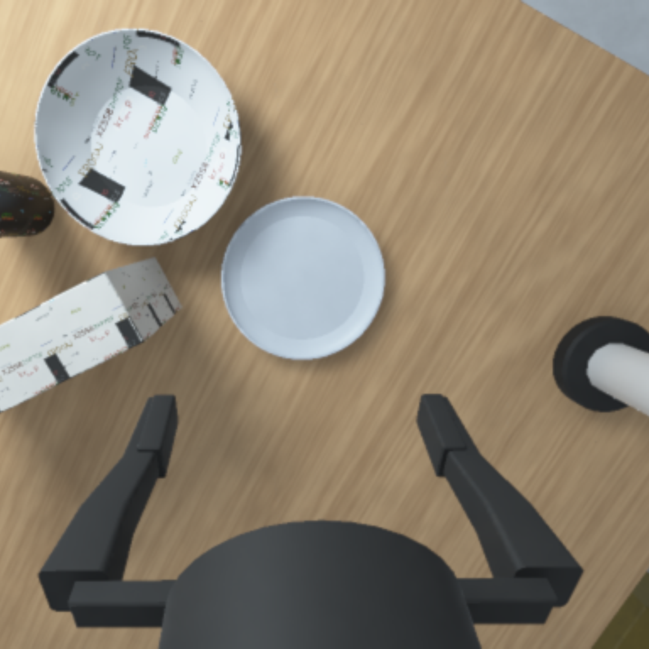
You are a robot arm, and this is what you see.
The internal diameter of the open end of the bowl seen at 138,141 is 16.3 centimetres.
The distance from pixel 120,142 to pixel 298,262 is 18.7 centimetres.
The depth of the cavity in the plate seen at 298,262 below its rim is 1.0 centimetres.
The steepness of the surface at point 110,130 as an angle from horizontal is 0°.
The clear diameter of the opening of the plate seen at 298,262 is 14.4 centimetres.
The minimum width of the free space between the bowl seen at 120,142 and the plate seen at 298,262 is 3.3 centimetres.
